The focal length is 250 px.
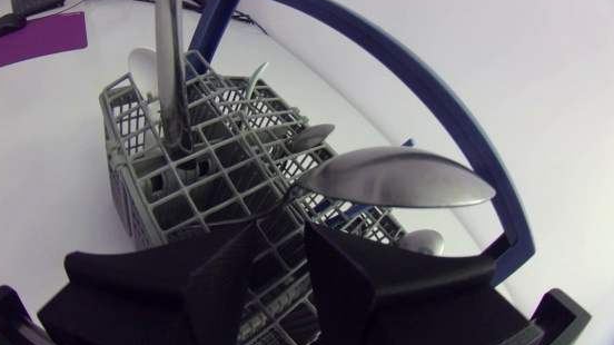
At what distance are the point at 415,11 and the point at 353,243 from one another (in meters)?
0.61

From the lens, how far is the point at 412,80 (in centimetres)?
7.8

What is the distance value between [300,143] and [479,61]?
51.7 cm

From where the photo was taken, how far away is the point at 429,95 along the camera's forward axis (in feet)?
0.25

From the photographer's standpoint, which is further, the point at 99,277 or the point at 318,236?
the point at 318,236

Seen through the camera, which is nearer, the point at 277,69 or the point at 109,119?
the point at 109,119

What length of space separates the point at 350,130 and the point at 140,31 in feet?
1.70

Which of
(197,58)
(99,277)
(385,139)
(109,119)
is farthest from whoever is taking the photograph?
(385,139)

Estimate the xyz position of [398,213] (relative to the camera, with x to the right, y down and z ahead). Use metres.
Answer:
(0.160, 0.071, 0.417)

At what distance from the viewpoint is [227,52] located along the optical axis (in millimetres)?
505

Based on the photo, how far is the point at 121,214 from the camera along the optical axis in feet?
0.53

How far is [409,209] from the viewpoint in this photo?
0.44 meters

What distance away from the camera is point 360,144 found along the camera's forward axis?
510 millimetres

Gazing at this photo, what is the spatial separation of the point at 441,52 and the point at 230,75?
1.527 ft

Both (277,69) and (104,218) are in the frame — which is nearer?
(104,218)

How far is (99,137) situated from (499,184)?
34.1 centimetres

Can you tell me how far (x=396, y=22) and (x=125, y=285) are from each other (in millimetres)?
659

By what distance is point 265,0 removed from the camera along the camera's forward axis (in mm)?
703

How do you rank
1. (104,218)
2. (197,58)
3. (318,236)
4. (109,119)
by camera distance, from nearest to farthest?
(318,236)
(109,119)
(197,58)
(104,218)

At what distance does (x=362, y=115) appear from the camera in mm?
628

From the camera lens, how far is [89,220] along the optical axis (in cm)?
16.3

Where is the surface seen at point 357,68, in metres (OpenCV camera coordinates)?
(0.136, -0.268, 0.610)

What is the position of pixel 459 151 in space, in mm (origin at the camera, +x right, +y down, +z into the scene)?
(360, -43, 515)
